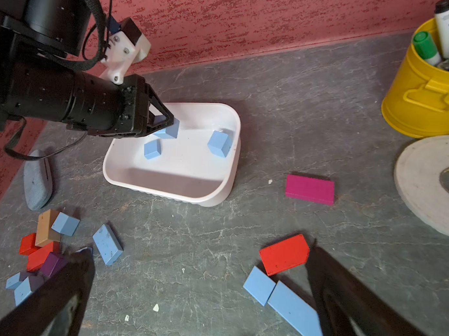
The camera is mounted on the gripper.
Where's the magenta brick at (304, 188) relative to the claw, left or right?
Right.
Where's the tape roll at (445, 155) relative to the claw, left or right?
Right.
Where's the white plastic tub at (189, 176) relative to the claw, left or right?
Left.
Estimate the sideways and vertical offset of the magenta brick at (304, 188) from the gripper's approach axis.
Right by 149 mm, then down by 108 mm.
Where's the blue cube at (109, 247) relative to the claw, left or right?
Left.
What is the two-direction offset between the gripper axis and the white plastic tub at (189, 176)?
Left by 17 mm, then down by 146 mm.
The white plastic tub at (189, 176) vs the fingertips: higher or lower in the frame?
Higher.
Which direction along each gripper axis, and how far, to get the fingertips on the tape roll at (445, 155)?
Right by 310 mm, then down by 52 mm, then forward by 177 mm.
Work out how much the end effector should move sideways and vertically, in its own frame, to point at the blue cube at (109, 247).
Left by 151 mm, then down by 231 mm.
